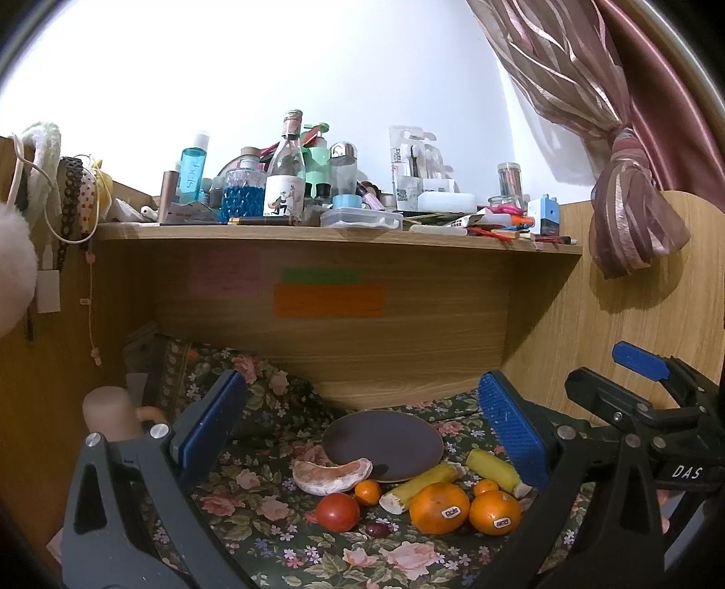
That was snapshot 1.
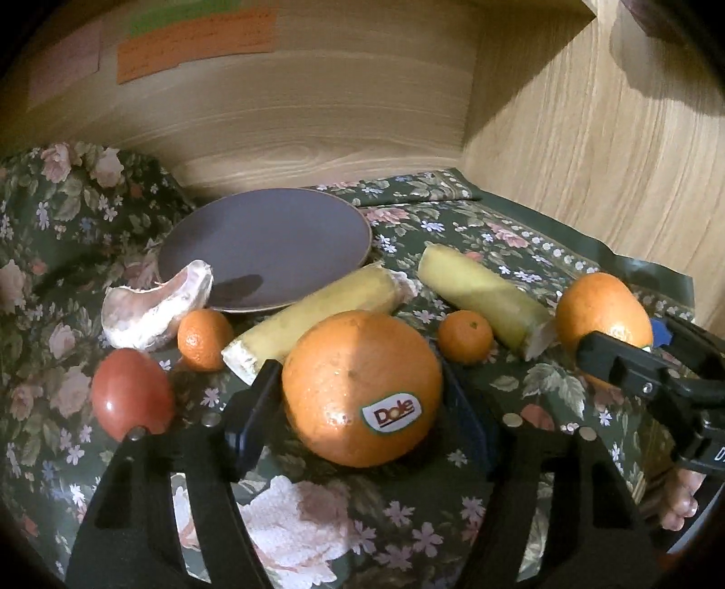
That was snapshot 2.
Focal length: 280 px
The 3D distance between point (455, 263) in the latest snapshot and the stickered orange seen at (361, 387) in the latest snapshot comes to 0.14 m.
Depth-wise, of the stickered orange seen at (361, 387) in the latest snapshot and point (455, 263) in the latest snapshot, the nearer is the stickered orange seen at (361, 387) in the latest snapshot.
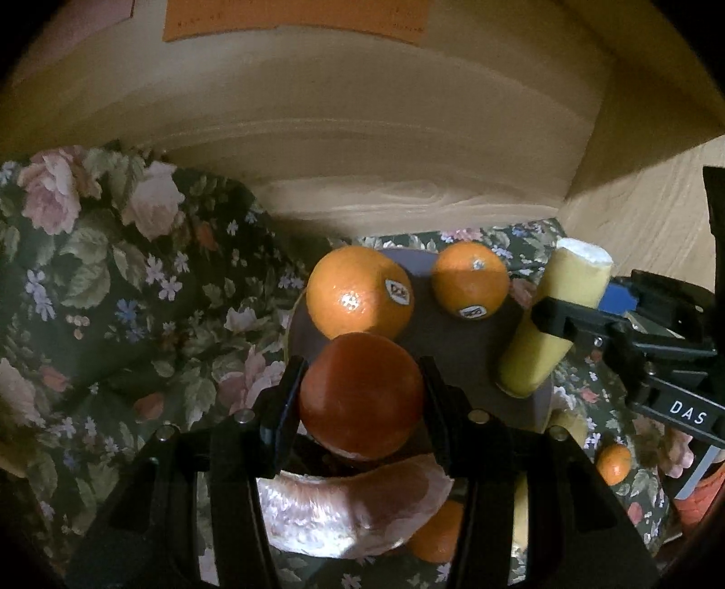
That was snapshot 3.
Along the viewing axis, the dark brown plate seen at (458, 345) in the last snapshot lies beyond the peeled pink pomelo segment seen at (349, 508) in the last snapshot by 0.10 m.
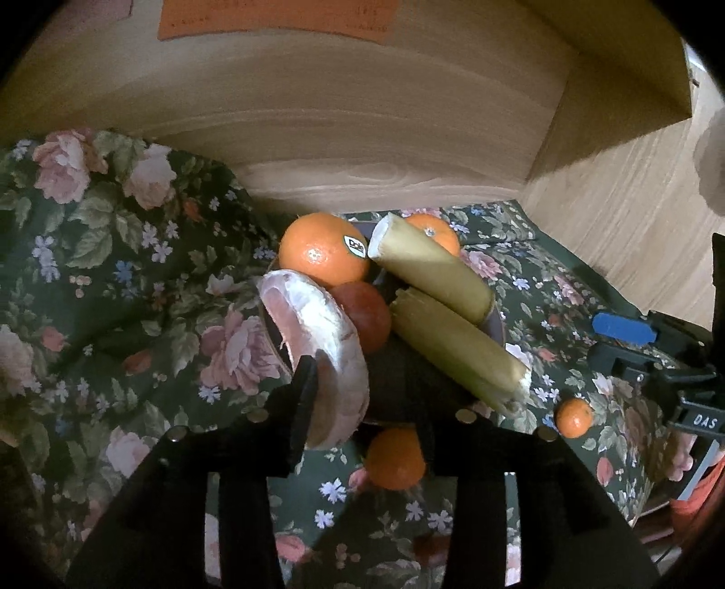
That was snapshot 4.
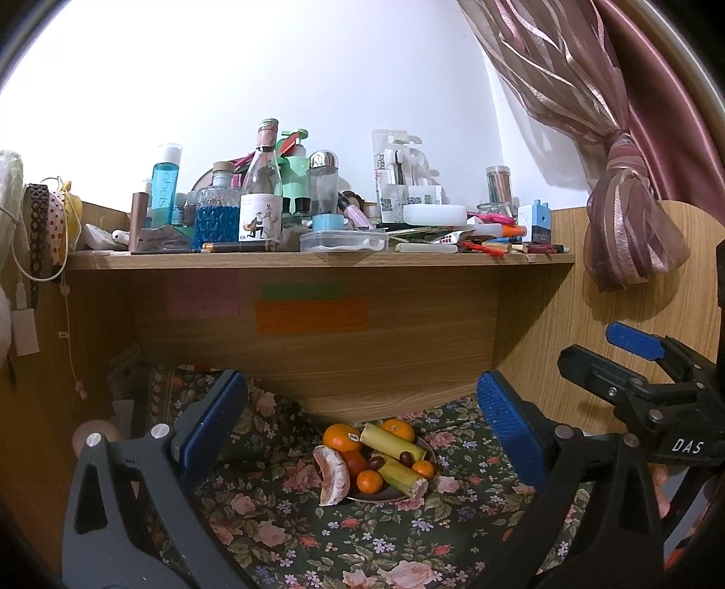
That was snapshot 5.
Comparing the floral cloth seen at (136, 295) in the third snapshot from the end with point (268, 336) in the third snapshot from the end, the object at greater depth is point (268, 336) in the third snapshot from the end.
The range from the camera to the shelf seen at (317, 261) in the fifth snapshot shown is 0.28 m.
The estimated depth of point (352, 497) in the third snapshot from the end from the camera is 0.10 m.
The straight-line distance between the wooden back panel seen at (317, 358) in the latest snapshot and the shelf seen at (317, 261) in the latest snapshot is 0.28 m.
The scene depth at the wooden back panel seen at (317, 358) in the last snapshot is 0.51 m.
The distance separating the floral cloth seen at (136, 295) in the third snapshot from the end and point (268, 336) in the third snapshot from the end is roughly 0.09 m.
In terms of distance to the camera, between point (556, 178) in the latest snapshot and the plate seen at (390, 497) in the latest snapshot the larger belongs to point (556, 178) in the latest snapshot.
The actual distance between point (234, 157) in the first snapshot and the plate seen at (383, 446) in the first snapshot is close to 0.60 m.
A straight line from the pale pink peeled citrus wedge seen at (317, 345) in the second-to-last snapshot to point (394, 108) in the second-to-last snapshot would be 0.25 m long.
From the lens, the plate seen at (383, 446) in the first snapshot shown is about 0.41 m away.
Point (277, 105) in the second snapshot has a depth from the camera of 0.28 m.
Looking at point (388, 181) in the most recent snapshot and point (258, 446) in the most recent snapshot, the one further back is point (388, 181) in the most recent snapshot.
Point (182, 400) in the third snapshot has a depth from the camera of 0.13 m.
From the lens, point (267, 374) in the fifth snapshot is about 0.49 m away.
